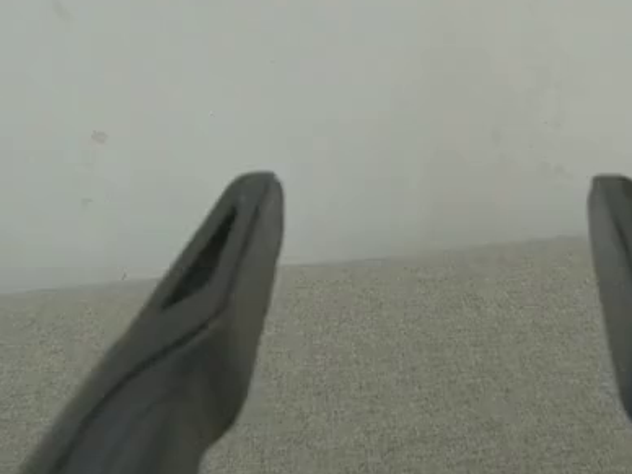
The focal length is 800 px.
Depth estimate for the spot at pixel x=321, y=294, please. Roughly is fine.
The spot at pixel x=321, y=294 sits 0.44 metres from the camera.
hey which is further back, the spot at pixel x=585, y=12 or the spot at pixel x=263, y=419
Checking the spot at pixel x=585, y=12 against the spot at pixel x=263, y=419, the farther from the camera turns out to be the spot at pixel x=585, y=12.
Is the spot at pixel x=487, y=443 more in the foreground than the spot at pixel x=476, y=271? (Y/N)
Y
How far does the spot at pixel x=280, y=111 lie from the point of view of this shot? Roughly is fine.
As far as I can tell, the spot at pixel x=280, y=111 is 0.55 metres from the camera.
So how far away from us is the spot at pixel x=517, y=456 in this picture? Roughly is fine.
Relative to the camera, the spot at pixel x=517, y=456 sits at a depth of 0.32 metres.
